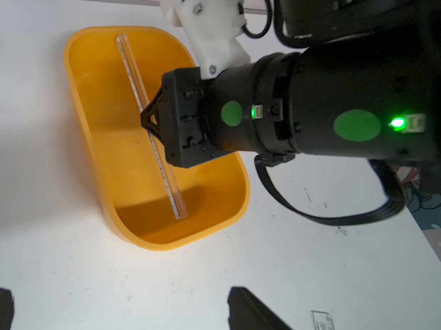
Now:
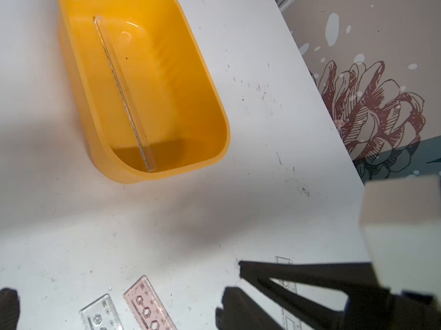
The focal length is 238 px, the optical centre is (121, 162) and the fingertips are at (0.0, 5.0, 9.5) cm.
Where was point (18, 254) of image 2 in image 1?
[31, 326]
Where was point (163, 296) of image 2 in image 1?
out of view
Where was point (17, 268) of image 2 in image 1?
out of view
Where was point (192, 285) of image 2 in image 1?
out of view
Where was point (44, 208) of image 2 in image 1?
[56, 274]
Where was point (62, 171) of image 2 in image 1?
[75, 235]
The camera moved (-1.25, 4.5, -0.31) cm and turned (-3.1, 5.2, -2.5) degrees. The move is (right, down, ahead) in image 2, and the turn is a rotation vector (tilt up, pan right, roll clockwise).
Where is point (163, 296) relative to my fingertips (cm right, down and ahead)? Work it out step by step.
In image 1: out of view, so can't triangulate
Estimated depth ≈ 25.2 cm
Right of the camera ≈ 4.4 cm
Down from the camera ≈ 13.3 cm
Offset = (right, down, depth) - fingertips = (4.4, 13.3, 25.2) - (0.0, 5.0, 9.5) = (4.4, 8.3, 15.7) cm
Between the fingers? no
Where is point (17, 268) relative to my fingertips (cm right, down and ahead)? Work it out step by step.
In image 1: out of view, so can't triangulate
Estimated depth ≈ 21.2 cm
Right of the camera ≈ -9.3 cm
Down from the camera ≈ 8.8 cm
Offset = (right, down, depth) - fingertips = (-9.3, 8.8, 21.2) - (0.0, 5.0, 9.5) = (-9.3, 3.8, 11.7) cm
Between the fingers? no
